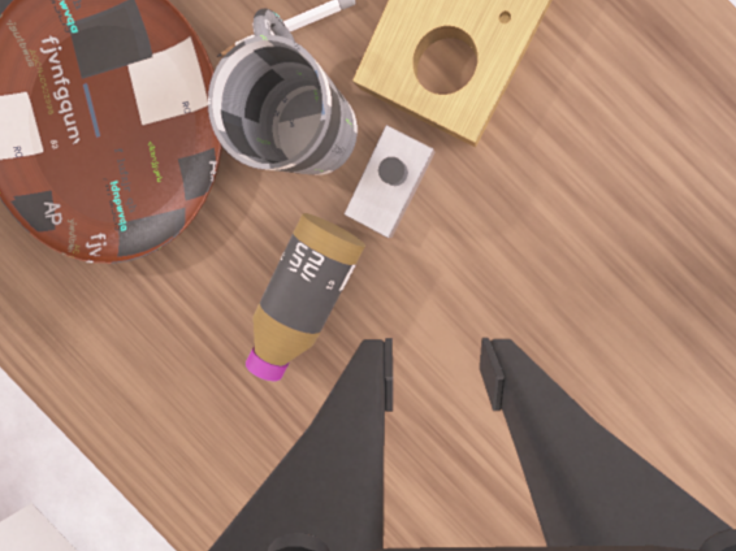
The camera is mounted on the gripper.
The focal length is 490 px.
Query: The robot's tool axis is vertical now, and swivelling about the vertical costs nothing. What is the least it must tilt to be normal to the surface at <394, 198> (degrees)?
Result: 0°
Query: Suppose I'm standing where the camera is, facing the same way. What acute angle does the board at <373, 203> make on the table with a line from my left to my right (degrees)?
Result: 63°
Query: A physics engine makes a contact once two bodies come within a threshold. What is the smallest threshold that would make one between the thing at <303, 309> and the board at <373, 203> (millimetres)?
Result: 12 mm
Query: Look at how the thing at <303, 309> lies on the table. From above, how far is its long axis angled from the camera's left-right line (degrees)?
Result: 62°
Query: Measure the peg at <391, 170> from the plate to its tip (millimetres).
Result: 15 mm
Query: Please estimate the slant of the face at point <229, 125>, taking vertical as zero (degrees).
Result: 3°
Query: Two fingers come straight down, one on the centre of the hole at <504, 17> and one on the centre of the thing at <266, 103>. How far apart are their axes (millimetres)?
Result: 149 mm
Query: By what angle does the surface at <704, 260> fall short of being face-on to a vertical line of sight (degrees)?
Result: 0°
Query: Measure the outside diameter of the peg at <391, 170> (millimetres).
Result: 19 mm
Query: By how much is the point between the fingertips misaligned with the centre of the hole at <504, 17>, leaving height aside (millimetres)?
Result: 160 mm
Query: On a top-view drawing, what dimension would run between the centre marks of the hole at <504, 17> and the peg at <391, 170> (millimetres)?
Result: 119 mm
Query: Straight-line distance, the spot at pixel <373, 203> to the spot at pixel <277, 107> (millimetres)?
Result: 101 mm
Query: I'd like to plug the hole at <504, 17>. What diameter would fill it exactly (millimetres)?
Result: 8 mm
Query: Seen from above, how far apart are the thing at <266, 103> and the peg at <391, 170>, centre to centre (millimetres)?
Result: 71 mm
